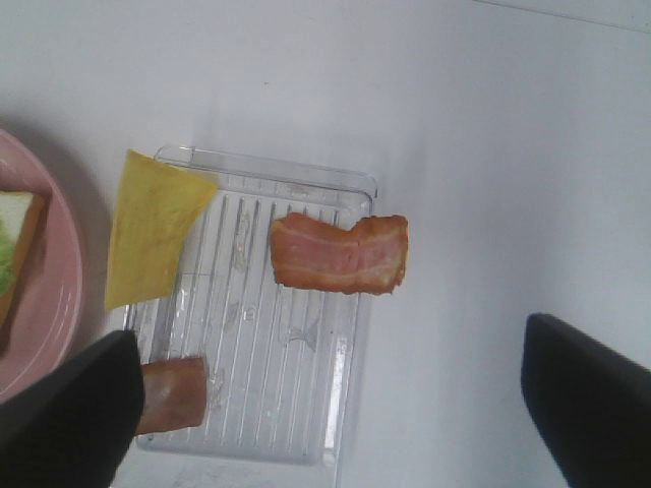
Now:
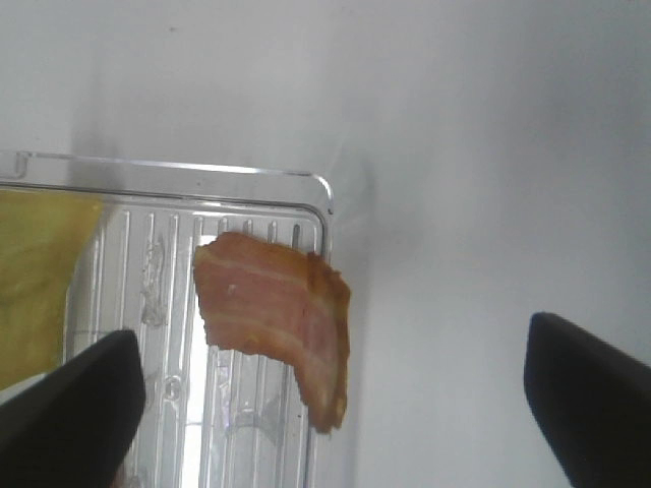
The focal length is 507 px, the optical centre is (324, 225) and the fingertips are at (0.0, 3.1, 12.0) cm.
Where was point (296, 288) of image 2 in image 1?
[338, 248]
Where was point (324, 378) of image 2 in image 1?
[385, 270]
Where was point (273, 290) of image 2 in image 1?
[321, 250]
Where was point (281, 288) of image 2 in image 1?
[327, 249]
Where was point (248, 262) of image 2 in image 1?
[306, 232]
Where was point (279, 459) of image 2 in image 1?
[316, 359]
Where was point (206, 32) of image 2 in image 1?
[288, 85]
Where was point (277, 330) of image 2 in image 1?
[324, 275]
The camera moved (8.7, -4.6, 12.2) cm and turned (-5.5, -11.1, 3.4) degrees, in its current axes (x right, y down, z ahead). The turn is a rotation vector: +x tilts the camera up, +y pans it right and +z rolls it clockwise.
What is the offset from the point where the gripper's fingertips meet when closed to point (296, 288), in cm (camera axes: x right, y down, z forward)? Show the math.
Same point in image 1: (338, 248)
Lens distortion: small
Corrected for the turn = (338, 248) rotated by (5.5, 11.1, -3.4) degrees = (438, 195)
Shift in x = 438 − 296 = 142 px
Pixels from centre = 438 − 324 = 114 px
Depth = (focal length × move right − pixels from centre × move ahead) ÷ shift = (507 × 8.7 − 114 × 12.2) ÷ 142 = (4410.9 − 1390.8) ÷ 142 = 3020.1 ÷ 142 = 21.3 cm
Right of the camera = (x − centre x) × depth ÷ focal length = (296 − 324) × 21.3 ÷ 507 = -1.2 cm
Down from the camera = (y − centre y) × depth ÷ focal length = (288 − 225) × 21.3 ÷ 507 = 2.6 cm
From the fingertips = (right, down, depth) − fingertips = (-1.2, 2.6, 21.3) − (0.0, 3.1, 12.0) = (-1.2, -0.5, 9.3) cm
If I closed now, would that point be between the fingertips? no
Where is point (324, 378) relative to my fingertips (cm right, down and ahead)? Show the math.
Same point in image 1: (385, 270)
Lens distortion: small
Corrected for the turn = (385, 270) rotated by (5.5, 11.1, -3.4) degrees = (489, 215)
Shift in x = 489 − 324 = 165 px
Pixels from centre = 489 − 324 = 165 px
Depth = (focal length × move right − pixels from centre × move ahead) ÷ shift = (507 × 8.7 − 165 × 12.2) ÷ 165 = (4410.9 − 2013) ÷ 165 = 2397.9 ÷ 165 = 14.5 cm
Right of the camera = (x − centre x) × depth ÷ focal length = (324 − 324) × 14.5 ÷ 507 = 0.0 cm
Down from the camera = (y − centre y) × depth ÷ focal length = (378 − 225) × 14.5 ÷ 507 = 4.4 cm
From the fingertips = (right, down, depth) − fingertips = (0.0, 4.4, 14.5) − (0.0, 3.1, 12.0) = (0.0, 1.3, 2.5) cm
If I closed now, would that point be between the fingertips? no
